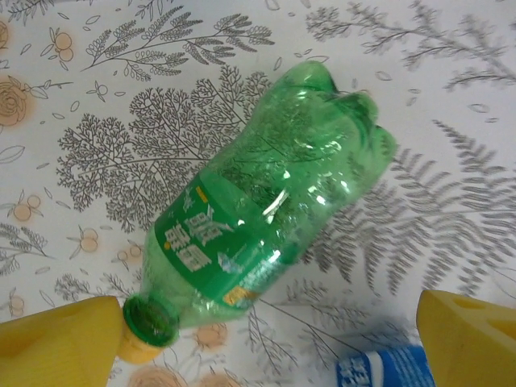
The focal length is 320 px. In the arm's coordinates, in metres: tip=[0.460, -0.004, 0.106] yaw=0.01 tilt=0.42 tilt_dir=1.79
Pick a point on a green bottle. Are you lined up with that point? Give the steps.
Green bottle: at (258, 230)
Where the gripper would land: (273, 275)
Gap right in the picture ≈ -0.006 m
Gap up in the picture ≈ 0.019 m
Picture right, in the arm's axes = (cos(yaw), sin(yaw)) = (cos(0.01), sin(0.01)) = (1.000, 0.010)
Picture up, in the arm's axes = (-sin(yaw), cos(yaw)) = (-0.010, 1.000)
Move = gap right · picture right + gap up · picture up = -0.006 · (1.000, 0.010) + 0.019 · (-0.010, 1.000) = (-0.006, 0.019) m
New position = tip + move = (0.460, -0.004) + (-0.006, 0.019) = (0.454, 0.015) m
Length of the move = √((-0.006)² + 0.019²) = 0.01992 m
Lined up (within 0.02 m)? 0.01992 < 0.02, so yes
